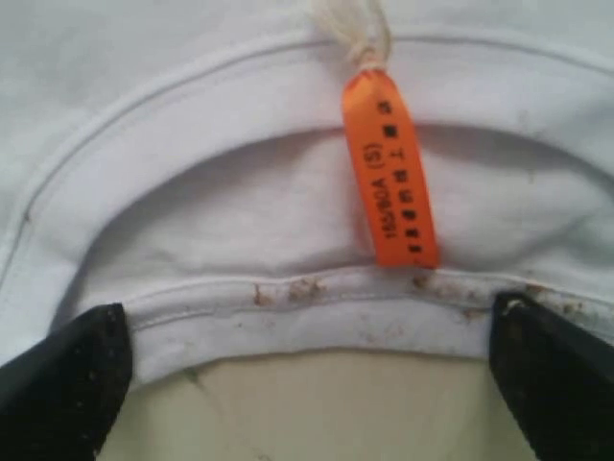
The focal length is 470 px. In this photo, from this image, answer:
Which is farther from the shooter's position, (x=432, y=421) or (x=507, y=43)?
(x=432, y=421)

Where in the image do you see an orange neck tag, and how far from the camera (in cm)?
(389, 173), 9.3 cm

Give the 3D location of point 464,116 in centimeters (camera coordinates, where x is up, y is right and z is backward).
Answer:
(1.8, 3.1, -9.4)

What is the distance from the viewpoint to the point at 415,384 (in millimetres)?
125

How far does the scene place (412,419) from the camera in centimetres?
12.8

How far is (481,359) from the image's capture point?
12.5 centimetres

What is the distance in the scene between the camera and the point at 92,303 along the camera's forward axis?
0.358ft

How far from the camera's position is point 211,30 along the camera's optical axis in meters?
0.09

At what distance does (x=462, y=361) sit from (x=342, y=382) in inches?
1.27

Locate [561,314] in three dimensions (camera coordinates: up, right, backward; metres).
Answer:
(-0.025, 0.062, -0.115)

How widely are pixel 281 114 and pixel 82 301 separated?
6.3cm

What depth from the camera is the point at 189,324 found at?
0.372ft

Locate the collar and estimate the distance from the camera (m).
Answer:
(289, 307), 0.114 m

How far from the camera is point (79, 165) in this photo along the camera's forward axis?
0.325ft

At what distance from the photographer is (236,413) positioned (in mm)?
123

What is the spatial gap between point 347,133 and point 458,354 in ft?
0.23

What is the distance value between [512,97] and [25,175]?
0.330ft
